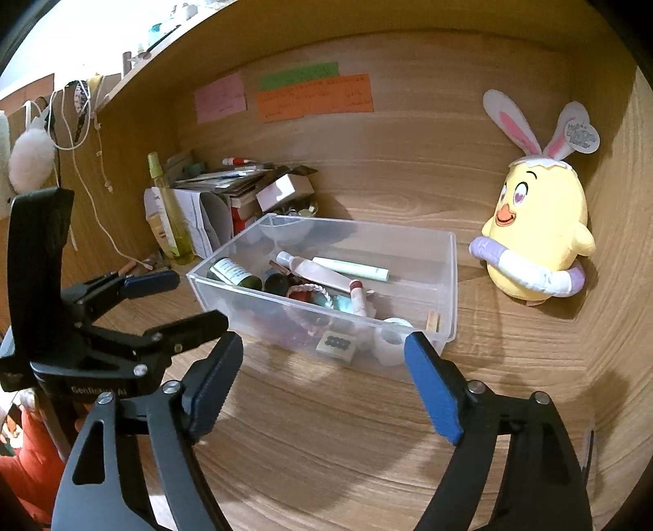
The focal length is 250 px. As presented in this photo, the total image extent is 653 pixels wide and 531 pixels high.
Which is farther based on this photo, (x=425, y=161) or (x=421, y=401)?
(x=425, y=161)

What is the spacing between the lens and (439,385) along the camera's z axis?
73mm

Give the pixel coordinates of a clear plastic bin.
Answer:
[445, 327]

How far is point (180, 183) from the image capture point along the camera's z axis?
41.2 centimetres

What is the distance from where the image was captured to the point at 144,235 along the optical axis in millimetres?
467

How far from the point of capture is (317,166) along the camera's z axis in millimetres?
415

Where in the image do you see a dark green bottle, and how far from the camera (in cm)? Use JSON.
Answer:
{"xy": [235, 274], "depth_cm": 25.1}

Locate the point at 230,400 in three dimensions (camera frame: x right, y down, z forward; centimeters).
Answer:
(-8.5, 12.0, 20.3)

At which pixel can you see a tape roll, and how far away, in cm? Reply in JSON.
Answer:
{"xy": [392, 341], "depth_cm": 17.4}

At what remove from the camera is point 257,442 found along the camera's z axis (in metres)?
0.167

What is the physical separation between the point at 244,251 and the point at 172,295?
0.515ft

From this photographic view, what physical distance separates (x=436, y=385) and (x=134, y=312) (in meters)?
0.431

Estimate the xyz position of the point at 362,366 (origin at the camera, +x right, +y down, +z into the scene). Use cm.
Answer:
(3.6, 8.4, 21.2)

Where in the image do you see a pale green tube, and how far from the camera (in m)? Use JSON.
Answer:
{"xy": [351, 268], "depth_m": 0.330}

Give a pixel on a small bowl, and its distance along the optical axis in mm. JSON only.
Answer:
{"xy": [285, 232], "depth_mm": 364}

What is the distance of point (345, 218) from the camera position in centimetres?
44.8

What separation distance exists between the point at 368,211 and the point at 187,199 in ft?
1.009

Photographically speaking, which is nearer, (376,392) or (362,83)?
(376,392)

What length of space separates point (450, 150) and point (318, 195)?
243 millimetres

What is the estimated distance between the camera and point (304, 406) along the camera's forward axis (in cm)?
19.5

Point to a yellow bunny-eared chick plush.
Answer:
[539, 237]

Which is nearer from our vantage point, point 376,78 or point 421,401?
point 421,401

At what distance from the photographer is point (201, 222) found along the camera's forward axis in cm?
36.4
